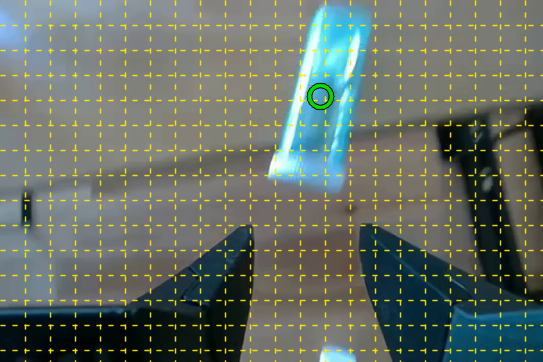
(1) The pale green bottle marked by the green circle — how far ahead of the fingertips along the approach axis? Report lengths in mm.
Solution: 25
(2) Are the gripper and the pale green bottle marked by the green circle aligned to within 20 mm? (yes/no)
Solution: no
